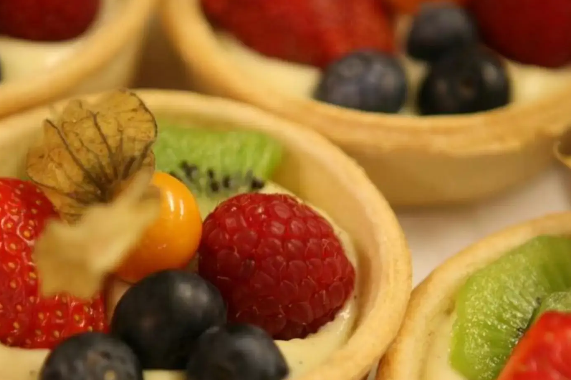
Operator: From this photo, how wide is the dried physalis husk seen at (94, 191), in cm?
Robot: roughly 2.1 centimetres
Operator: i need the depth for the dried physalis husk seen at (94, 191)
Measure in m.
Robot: Somewhere near 0.280 metres.
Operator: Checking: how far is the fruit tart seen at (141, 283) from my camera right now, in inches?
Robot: About 10.8 inches.
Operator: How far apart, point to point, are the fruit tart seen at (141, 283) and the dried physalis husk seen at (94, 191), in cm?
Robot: I'd say 1.7 centimetres.
